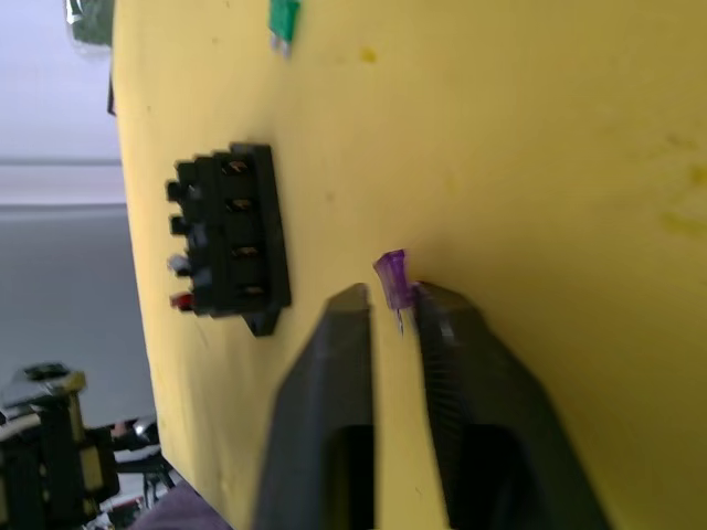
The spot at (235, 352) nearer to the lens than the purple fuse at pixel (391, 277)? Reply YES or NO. NO
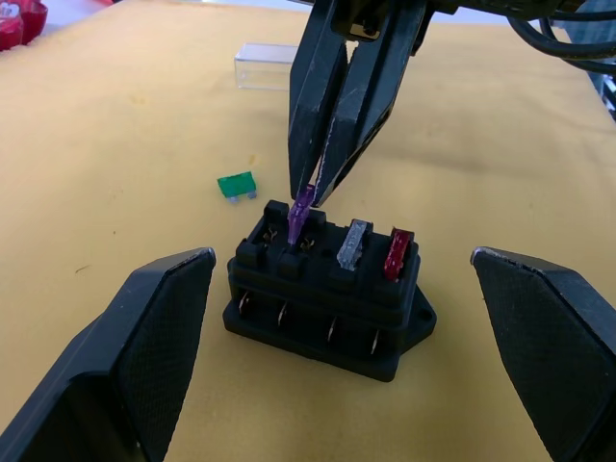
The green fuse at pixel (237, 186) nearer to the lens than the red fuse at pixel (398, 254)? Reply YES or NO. NO
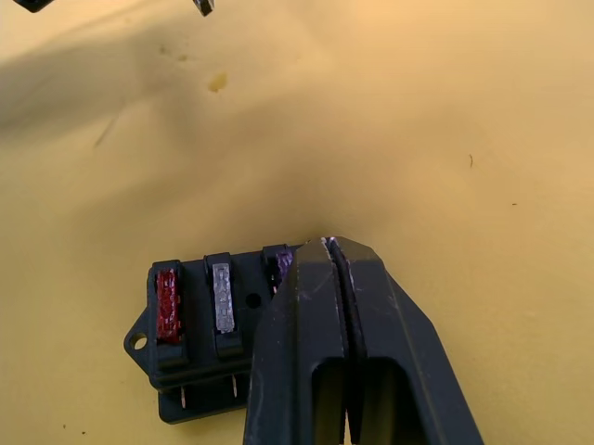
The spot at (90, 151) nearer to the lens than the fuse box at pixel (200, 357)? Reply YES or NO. NO
